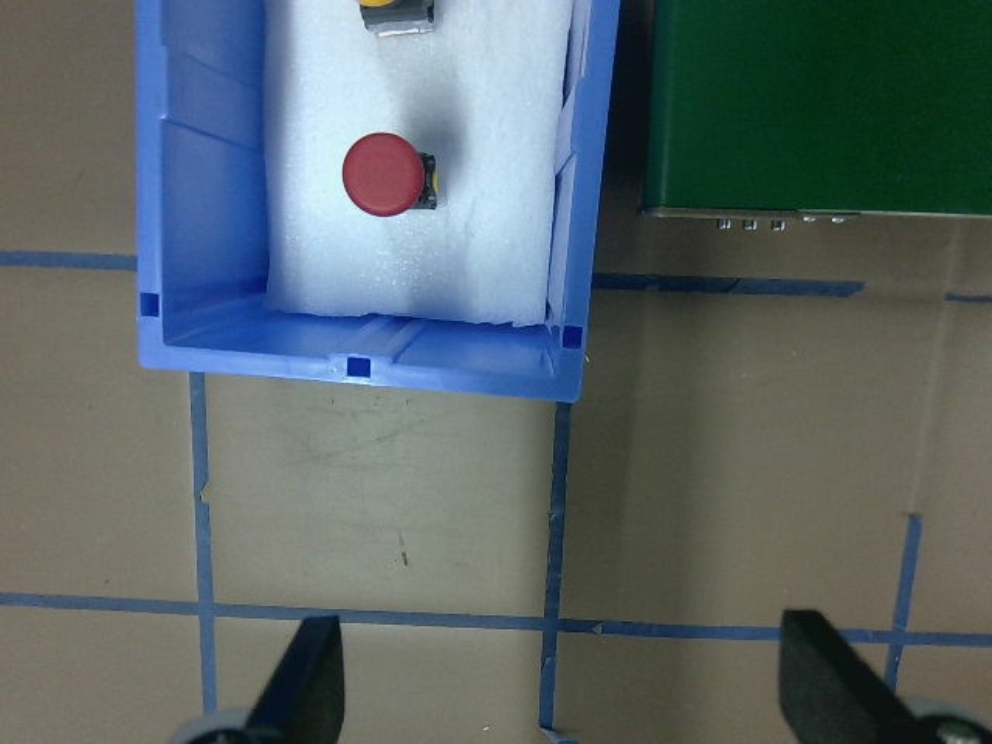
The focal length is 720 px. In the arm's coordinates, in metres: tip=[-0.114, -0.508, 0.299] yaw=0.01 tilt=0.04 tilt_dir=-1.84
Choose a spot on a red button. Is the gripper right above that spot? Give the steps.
Red button: pixel (382, 172)
Going straight down, the gripper lands at: (527, 391)
Error right in the picture ≈ -0.068 m
Error up in the picture ≈ 0.126 m
Picture right, in the arm's axes = (cos(yaw), sin(yaw)) = (cos(0.01), sin(0.01)) = (1.000, 0.010)
Picture up, in the arm's axes = (-sin(yaw), cos(yaw)) = (-0.010, 1.000)
Move = error right * picture right + error up * picture up = -0.068 * (1.000, 0.010) + 0.126 * (-0.010, 1.000) = (-0.069, 0.125) m
Goal = tip + move = (-0.114, -0.508) + (-0.069, 0.125) = (-0.183, -0.383) m
Distance to move = sqrt((-0.069)^2 + 0.125^2) = 0.143 m
Lined up (within 0.02 m)? 0.143 >= 0.02, so no
